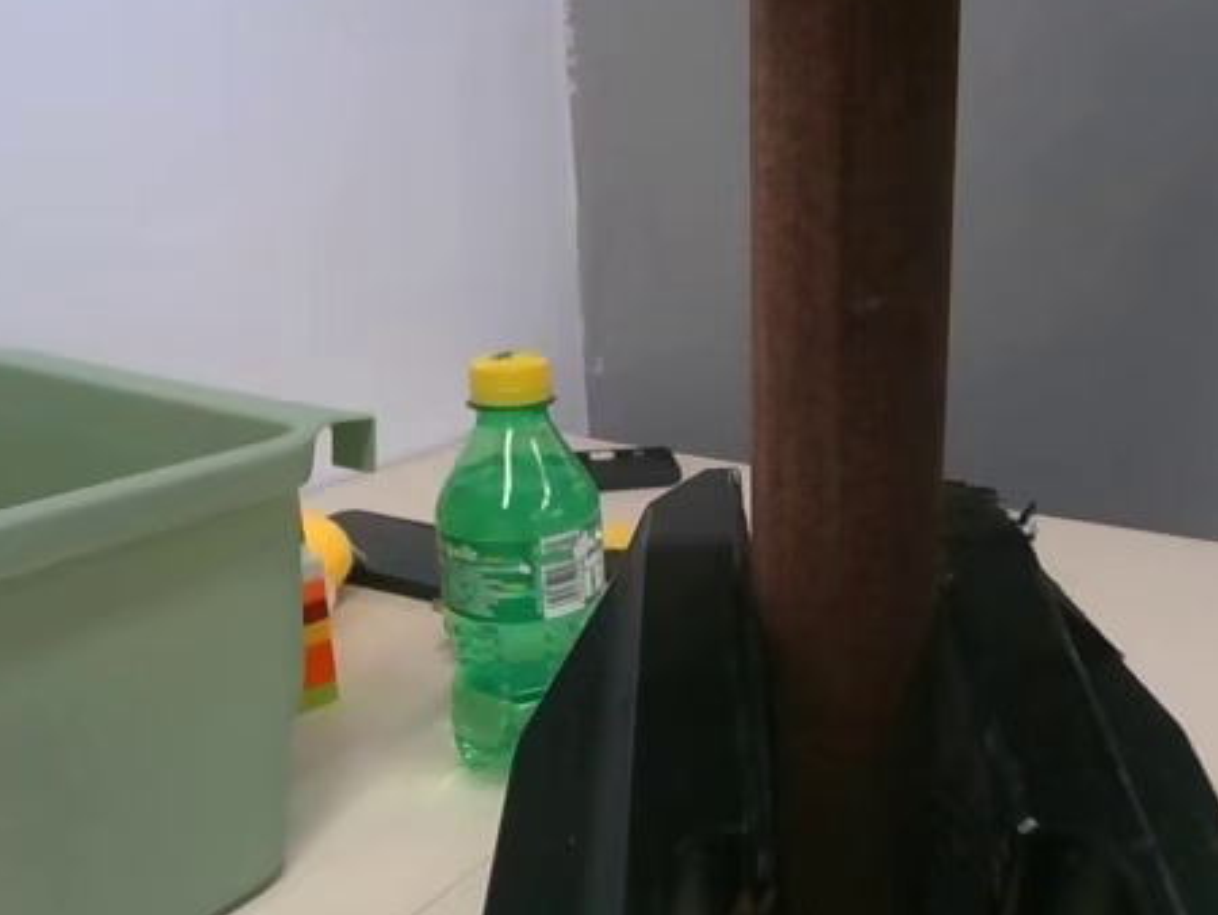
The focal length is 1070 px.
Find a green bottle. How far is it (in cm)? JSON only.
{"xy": [521, 559], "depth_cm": 37.7}
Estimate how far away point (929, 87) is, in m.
0.065
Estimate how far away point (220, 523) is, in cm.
30.4
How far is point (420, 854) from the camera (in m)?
0.358
